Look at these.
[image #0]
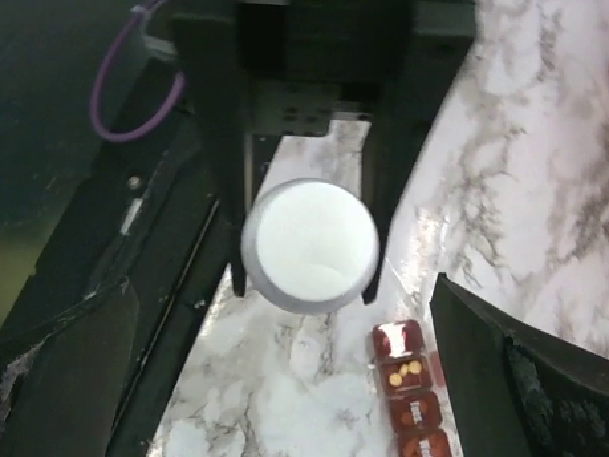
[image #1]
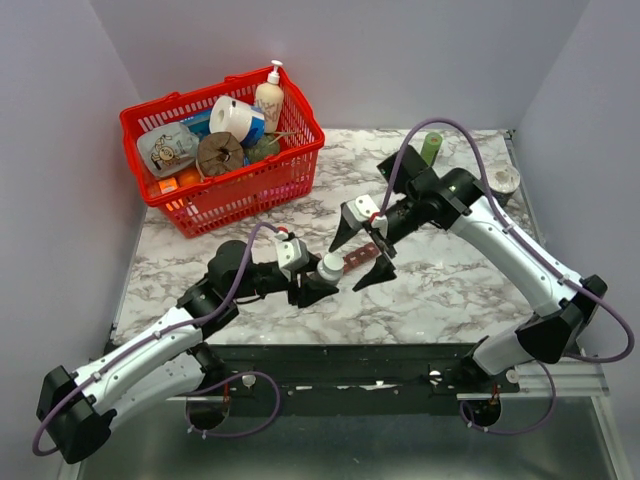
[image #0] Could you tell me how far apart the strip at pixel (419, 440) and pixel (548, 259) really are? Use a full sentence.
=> The vector from the strip at pixel (419, 440) to pixel (548, 259) has a length of 8.0 inches.
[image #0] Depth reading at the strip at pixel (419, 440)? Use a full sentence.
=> The strip at pixel (419, 440) appears at a camera distance of 15.6 inches.
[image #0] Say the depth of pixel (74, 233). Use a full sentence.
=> The distance between the lens and pixel (74, 233) is 18.6 inches.
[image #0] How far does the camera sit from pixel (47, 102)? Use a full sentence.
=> The range from the camera to pixel (47, 102) is 20.3 inches.
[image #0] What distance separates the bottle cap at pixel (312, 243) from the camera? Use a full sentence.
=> Measured from the camera, the bottle cap at pixel (312, 243) is 6.5 inches away.
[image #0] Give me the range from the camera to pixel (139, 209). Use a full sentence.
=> Measured from the camera, pixel (139, 209) is 18.9 inches away.
